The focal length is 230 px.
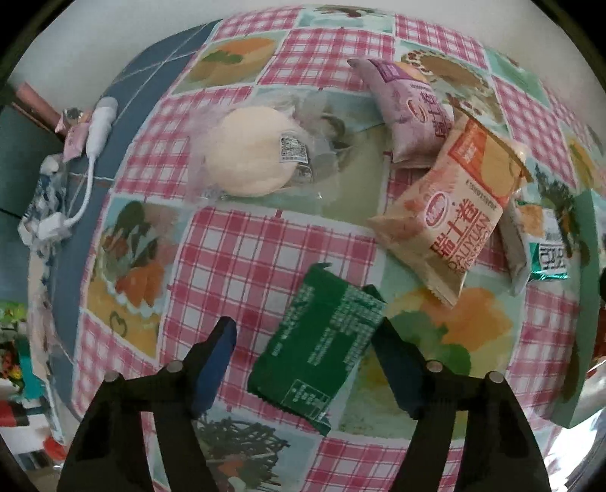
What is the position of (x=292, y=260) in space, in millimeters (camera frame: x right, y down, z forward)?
(-5, 0, 131)

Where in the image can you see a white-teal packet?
(542, 242)

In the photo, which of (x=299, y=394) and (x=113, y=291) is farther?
(x=113, y=291)

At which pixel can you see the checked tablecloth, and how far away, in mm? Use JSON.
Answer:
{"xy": [265, 265], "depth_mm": 132}

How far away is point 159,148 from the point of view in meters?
0.166

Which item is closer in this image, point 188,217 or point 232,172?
point 232,172

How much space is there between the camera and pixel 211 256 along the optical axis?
5.43 inches

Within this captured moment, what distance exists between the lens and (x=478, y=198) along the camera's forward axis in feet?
0.282

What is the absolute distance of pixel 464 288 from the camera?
114 mm

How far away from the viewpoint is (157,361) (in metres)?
0.131

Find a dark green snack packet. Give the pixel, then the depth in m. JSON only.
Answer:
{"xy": [318, 347], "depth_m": 0.098}

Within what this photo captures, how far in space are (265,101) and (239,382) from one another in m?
0.206

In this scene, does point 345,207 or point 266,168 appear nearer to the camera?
point 266,168

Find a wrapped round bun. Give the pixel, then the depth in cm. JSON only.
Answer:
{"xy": [250, 151], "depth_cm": 10.6}

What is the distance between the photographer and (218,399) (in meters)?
0.121

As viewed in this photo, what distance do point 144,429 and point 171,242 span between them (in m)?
0.158

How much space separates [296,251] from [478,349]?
0.129 meters

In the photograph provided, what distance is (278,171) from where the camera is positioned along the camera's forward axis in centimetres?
11.1

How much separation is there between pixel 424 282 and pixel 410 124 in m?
0.087

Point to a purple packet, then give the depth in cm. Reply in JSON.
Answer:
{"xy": [413, 109], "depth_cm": 10.2}

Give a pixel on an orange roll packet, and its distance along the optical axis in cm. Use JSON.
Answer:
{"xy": [450, 215], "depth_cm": 9.1}

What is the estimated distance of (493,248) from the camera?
0.114m

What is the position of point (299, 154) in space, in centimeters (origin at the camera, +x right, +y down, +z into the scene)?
(-0.1, -5.0, 10.3)
